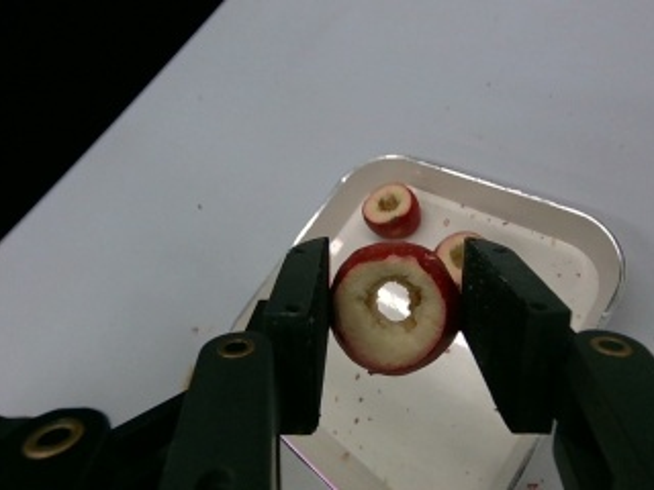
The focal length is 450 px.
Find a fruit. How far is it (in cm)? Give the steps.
Location: (393, 335)
Edges: (395, 241), (395, 374)
Size in pixels = 374 − 241 = 133 px
Real size ≈ 2.5 cm
Depth = focal length × real size ÷ size in pixels = 450 × 2.5 ÷ 133 = 8.5 cm
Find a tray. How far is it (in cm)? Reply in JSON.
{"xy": [411, 433], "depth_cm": 18.6}
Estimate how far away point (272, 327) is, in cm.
7.1
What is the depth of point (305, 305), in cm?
7.3
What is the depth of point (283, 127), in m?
0.336
